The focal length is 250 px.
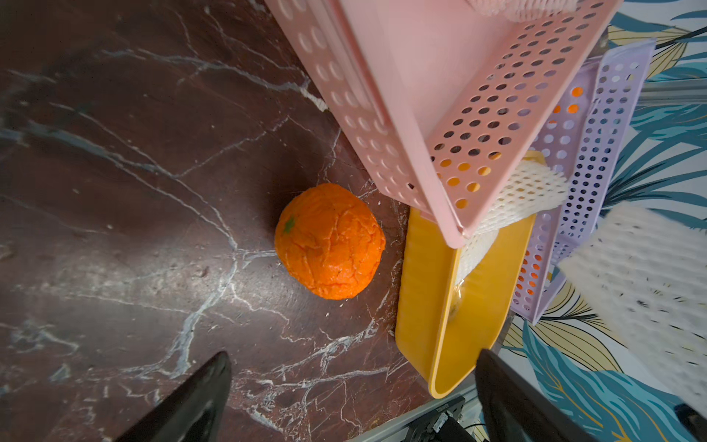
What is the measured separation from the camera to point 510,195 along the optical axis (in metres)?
0.215

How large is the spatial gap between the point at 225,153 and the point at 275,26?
7.0cm

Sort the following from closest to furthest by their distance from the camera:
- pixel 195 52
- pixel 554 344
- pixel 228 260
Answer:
pixel 195 52, pixel 228 260, pixel 554 344

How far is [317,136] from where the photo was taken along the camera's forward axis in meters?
0.167

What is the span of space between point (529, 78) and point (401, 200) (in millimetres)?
147

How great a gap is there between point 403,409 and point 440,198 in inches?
14.63

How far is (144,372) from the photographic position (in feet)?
0.467

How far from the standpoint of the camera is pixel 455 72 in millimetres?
228

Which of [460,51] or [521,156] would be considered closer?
[521,156]

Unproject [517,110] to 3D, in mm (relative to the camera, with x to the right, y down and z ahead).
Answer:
(128, -80, 192)

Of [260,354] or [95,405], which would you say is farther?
[260,354]

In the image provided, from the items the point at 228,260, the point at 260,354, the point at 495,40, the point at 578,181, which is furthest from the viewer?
the point at 578,181

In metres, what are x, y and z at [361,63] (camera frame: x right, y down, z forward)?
(0.003, -0.051, 0.086)

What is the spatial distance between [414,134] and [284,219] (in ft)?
0.265

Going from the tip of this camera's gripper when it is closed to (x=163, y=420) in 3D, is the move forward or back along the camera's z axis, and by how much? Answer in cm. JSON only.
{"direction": "back", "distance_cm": 3.2}

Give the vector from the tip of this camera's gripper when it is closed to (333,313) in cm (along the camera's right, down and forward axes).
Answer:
(-1.7, 2.9, 12.9)

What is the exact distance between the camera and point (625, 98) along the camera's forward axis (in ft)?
1.272

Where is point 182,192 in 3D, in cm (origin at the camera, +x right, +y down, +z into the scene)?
(-8.9, -1.4, 13.0)

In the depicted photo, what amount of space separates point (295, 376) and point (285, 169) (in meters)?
0.169

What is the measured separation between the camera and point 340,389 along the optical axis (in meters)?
0.262

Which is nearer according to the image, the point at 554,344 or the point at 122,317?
the point at 122,317

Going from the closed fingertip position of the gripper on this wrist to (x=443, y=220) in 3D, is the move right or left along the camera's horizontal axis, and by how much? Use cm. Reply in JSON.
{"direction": "right", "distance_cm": 5.0}

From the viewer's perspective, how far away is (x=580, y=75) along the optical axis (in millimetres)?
241

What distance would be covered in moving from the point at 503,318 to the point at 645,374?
0.461 metres

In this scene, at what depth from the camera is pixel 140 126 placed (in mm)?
113

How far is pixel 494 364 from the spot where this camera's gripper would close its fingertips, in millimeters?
50

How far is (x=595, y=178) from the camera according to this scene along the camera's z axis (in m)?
0.445
